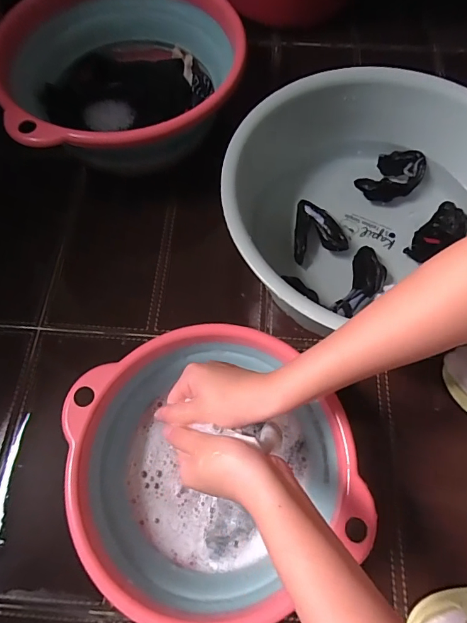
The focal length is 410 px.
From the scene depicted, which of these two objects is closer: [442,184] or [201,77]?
[442,184]

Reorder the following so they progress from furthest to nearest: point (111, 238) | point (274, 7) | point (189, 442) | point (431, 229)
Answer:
point (274, 7) → point (111, 238) → point (431, 229) → point (189, 442)

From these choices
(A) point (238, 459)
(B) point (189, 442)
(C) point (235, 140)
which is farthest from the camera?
(C) point (235, 140)

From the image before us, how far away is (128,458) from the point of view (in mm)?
467

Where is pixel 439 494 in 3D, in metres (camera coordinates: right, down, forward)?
(0.268, 0.237, 0.543)

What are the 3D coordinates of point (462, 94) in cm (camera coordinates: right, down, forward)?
(30.5, -28.9, 53.5)

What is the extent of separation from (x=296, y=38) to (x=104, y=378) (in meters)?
0.74

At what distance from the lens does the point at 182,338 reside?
1.464 feet

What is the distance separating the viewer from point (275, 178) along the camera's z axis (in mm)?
618

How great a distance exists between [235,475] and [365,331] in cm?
14.4

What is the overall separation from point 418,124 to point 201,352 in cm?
45.0

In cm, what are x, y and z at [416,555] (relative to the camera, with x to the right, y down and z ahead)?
(22.1, 29.3, 50.5)

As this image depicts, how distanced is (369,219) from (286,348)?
0.27 m

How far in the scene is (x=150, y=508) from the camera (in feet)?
1.50

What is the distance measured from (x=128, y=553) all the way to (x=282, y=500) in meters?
0.20

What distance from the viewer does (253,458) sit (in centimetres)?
31.3

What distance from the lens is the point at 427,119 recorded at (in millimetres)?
575

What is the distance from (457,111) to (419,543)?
565 mm

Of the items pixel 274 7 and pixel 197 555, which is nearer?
pixel 197 555

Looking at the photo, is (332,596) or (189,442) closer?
(332,596)

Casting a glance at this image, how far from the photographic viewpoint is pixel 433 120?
1.883 ft

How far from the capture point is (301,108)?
54.9cm

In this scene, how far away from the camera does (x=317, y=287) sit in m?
0.55
